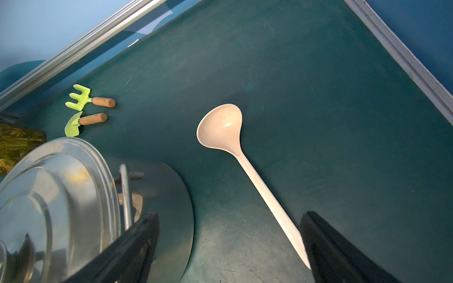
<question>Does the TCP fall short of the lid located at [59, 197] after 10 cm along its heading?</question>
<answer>No.</answer>
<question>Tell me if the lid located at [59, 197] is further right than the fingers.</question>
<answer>No.</answer>
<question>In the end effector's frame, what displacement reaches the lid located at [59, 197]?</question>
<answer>Left 16.6 cm, down 3.4 cm and forward 5.0 cm.</answer>
